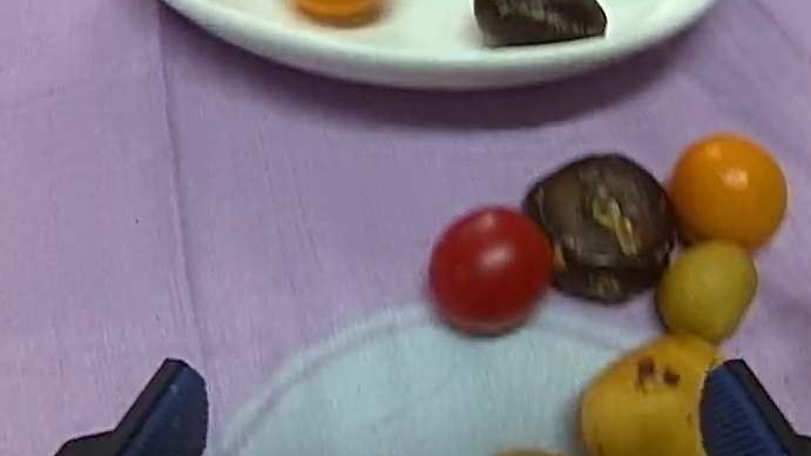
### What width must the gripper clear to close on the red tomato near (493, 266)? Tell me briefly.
About 2.8 cm, judging by the image.

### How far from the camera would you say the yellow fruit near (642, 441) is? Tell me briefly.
Somewhere near 14.0 cm.

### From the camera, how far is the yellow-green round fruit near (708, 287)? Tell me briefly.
Maybe 17.1 cm.

